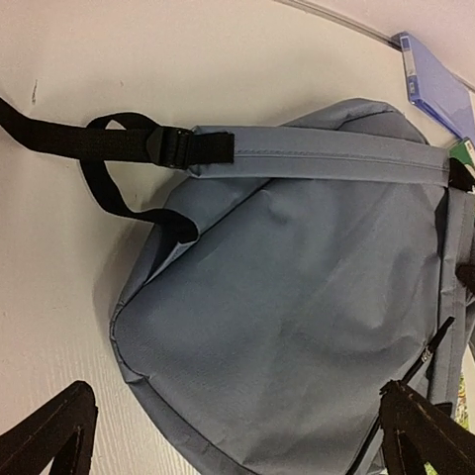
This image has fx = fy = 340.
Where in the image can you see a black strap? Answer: [102, 139]
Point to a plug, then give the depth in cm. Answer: Not in frame.
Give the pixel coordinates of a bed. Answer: No bed in view.
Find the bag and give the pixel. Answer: [310, 287]
